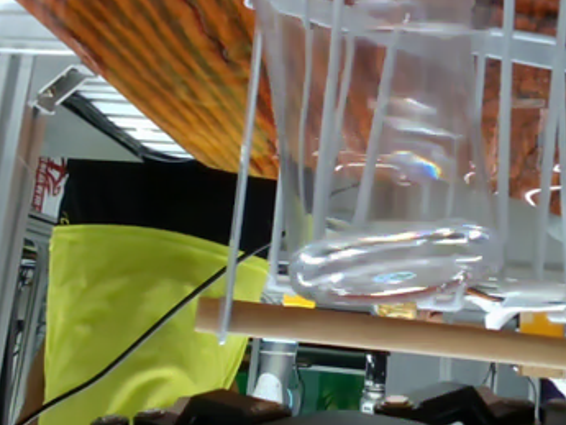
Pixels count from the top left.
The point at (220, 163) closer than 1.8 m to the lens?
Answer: Yep
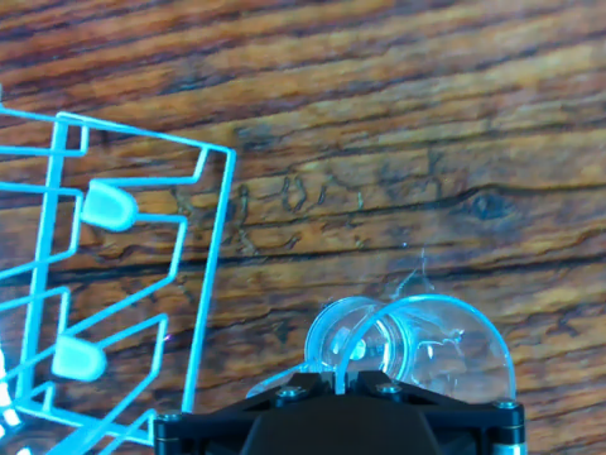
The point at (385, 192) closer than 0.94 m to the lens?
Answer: Yep
